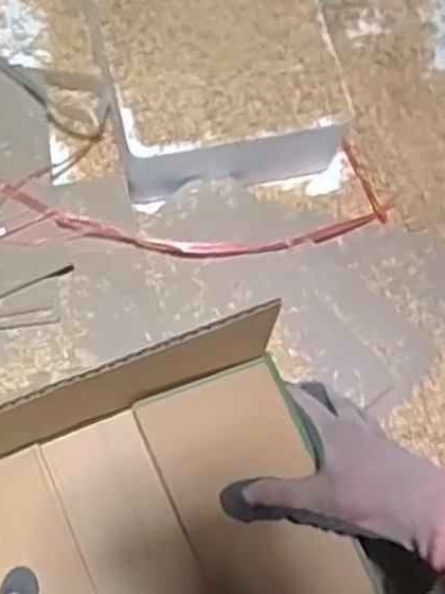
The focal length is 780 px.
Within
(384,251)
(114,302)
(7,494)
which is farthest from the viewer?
(384,251)

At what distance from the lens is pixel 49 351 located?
1.976 ft

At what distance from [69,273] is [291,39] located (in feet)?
0.864

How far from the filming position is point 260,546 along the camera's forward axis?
44.7 cm

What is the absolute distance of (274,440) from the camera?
474mm

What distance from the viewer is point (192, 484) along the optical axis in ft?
1.503

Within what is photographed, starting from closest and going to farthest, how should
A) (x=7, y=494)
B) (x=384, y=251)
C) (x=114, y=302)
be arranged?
(x=7, y=494) → (x=114, y=302) → (x=384, y=251)

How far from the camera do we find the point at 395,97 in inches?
30.12

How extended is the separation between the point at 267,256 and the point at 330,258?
5.3 centimetres

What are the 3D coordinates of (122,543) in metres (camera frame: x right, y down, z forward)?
(-0.059, 0.146, 0.446)

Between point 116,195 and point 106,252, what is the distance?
52 mm

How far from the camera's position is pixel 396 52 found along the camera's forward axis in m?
0.790

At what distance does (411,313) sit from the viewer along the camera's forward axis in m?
0.677

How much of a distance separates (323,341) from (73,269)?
0.209 meters

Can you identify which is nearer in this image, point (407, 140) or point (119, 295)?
point (119, 295)

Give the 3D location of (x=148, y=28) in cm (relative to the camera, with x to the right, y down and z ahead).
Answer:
(-6.3, -21.4, 66.9)

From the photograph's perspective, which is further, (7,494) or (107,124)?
(107,124)

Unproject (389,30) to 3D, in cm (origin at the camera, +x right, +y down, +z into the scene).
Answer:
(15.0, -24.3, 80.6)

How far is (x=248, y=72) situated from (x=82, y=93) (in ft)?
0.499

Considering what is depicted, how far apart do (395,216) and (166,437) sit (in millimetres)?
337

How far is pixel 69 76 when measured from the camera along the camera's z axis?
0.718 meters

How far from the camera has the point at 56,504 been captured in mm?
449
